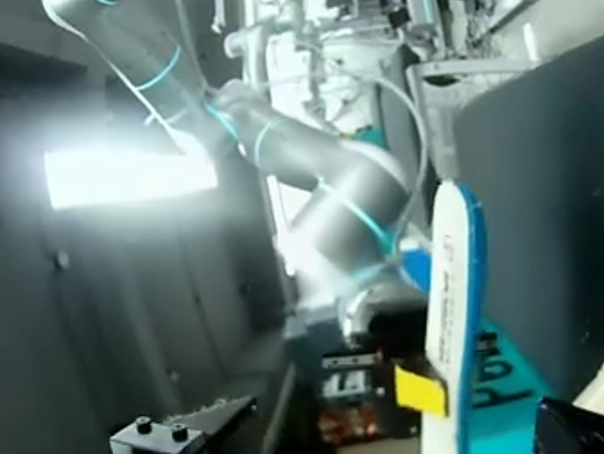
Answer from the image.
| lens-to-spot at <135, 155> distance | 2.46 metres |
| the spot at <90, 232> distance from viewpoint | 2.79 metres |
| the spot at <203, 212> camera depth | 5.34 metres |
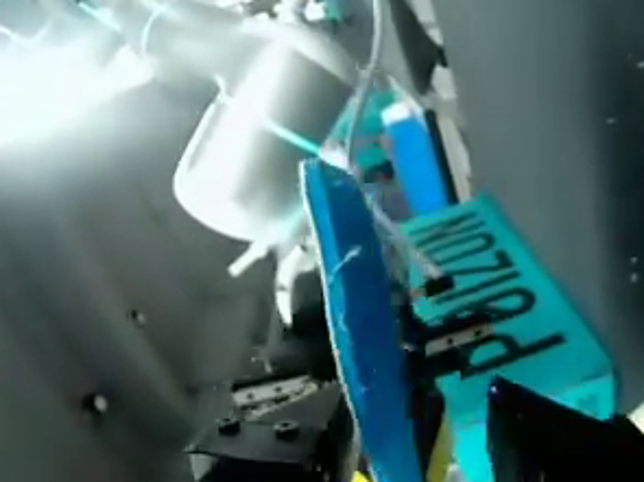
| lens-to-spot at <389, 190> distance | 1.84 metres |
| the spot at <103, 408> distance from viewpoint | 2.80 metres |
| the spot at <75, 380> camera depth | 2.64 metres |
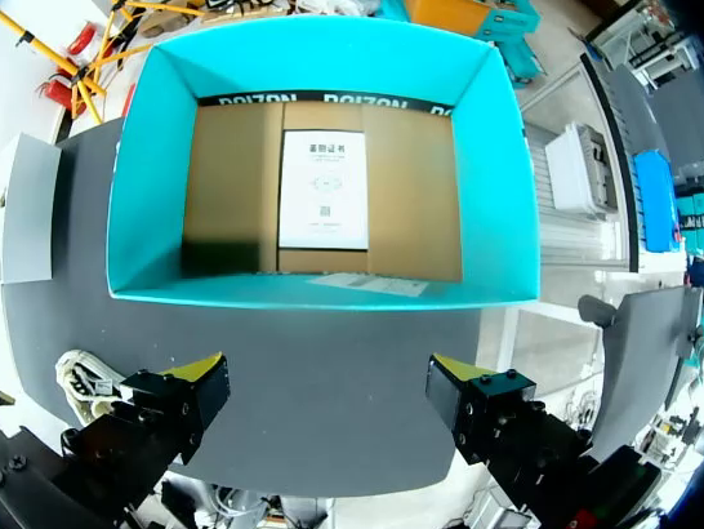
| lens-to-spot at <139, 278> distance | 0.22 metres |
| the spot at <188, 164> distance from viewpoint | 0.32 metres |
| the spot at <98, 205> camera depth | 0.31 metres |
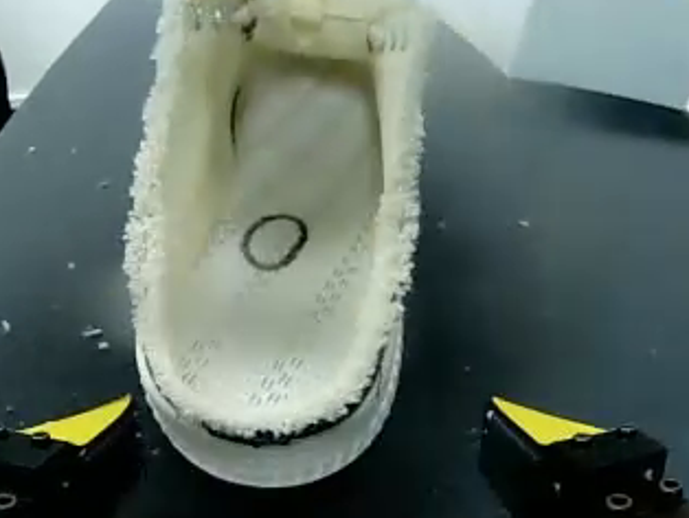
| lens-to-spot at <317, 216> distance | 0.19 metres |
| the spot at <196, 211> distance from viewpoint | 0.15 metres |
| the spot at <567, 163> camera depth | 0.27 metres |
